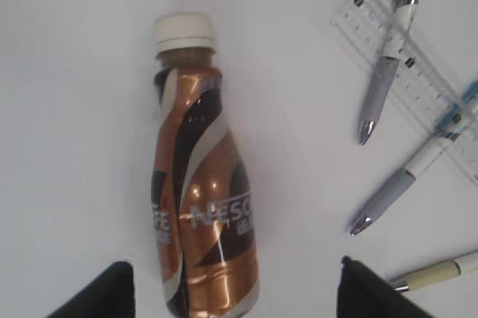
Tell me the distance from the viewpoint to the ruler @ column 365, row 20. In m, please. 0.252
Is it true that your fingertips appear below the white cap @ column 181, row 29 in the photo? yes
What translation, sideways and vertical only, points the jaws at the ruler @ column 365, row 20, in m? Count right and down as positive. +0.080, -0.076
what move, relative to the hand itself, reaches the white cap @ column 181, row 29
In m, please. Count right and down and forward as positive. -0.028, -0.072, +0.121
